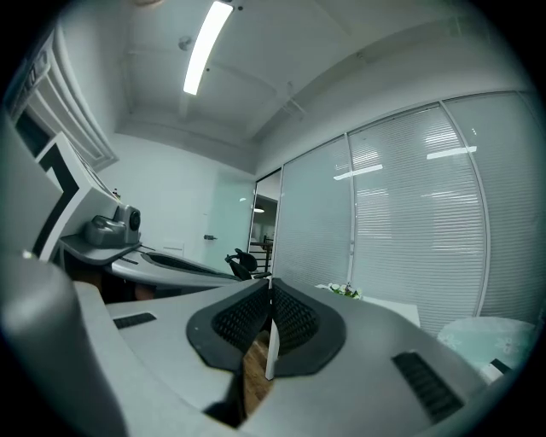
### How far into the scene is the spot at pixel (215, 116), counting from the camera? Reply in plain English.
The camera is separated from the spot at pixel (215, 116) by 2.23 meters.

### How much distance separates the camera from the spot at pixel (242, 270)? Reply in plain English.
From the viewpoint of this photo, the spot at pixel (242, 270) is 0.95 meters away.

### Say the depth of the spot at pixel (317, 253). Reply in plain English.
The camera is separated from the spot at pixel (317, 253) by 1.32 meters.

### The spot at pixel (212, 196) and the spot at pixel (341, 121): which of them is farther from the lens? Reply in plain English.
Between the spot at pixel (212, 196) and the spot at pixel (341, 121), the object deeper in the scene is the spot at pixel (212, 196).

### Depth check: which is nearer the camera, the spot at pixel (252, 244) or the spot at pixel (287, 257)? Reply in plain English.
Between the spot at pixel (252, 244) and the spot at pixel (287, 257), the one closer to the camera is the spot at pixel (287, 257).

